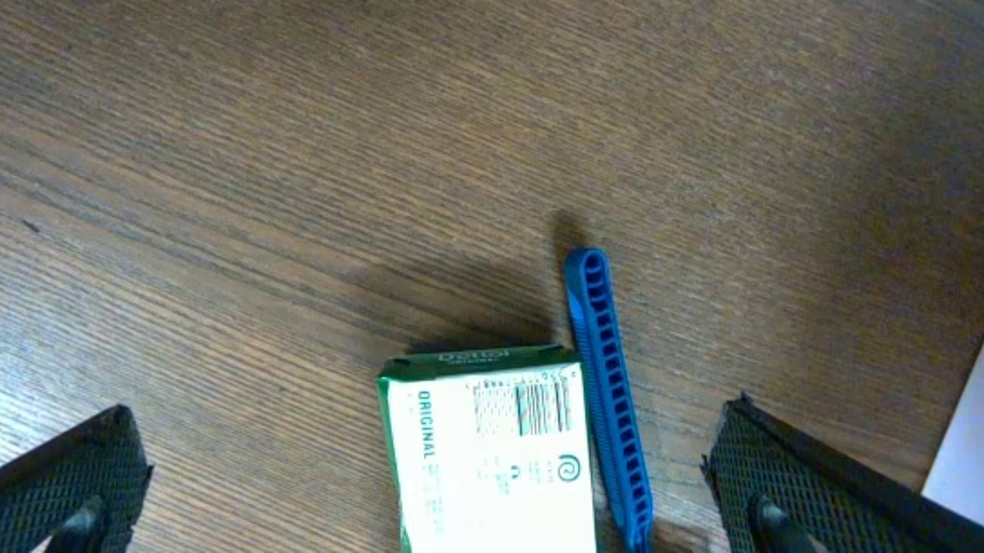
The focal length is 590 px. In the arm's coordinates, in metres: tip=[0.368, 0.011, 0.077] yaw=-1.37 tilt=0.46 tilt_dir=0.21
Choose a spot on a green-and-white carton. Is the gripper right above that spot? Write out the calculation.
Green-and-white carton: at (486, 426)
Spot straight below the gripper: (430, 342)
Gap right in the image ≈ 0.015 m
Gap up in the image ≈ -0.018 m
Image right, in the arm's axes = (cos(yaw), sin(yaw)) = (cos(-1.37), sin(-1.37)) = (0.199, -0.980)
Image up, in the arm's axes = (-sin(yaw), cos(yaw)) = (0.980, 0.199)
Move = gap right * image right + gap up * image up = 0.015 * (0.199, -0.980) + (-0.018) * (0.980, 0.199) = (-0.015, -0.018) m
Goal = tip + move = (0.368, 0.011) + (-0.015, -0.018) = (0.353, -0.007) m
Length of the move = sqrt((-0.015)^2 + (-0.018)^2) = 0.023 m
Lined up (within 0.02 m)? 0.023 >= 0.02, so no
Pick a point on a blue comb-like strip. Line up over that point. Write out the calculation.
Blue comb-like strip: at (586, 263)
Spot straight below the gripper: (430, 342)
Gap right in the image ≈ 0.046 m
Gap up in the image ≈ 0.024 m
Image right, in the arm's axes = (cos(yaw), sin(yaw)) = (cos(-1.37), sin(-1.37)) = (0.199, -0.980)
Image up, in the arm's axes = (-sin(yaw), cos(yaw)) = (0.980, 0.199)
Move = gap right * image right + gap up * image up = 0.046 * (0.199, -0.980) + 0.024 * (0.980, 0.199) = (0.033, -0.040) m
Goal = tip + move = (0.368, 0.011) + (0.033, -0.040) = (0.401, -0.029) m
Length of the move = sqrt(0.033^2 + (-0.040)^2) = 0.052 m
Lined up already (within 0.02 m)? 0.052 >= 0.02, so no
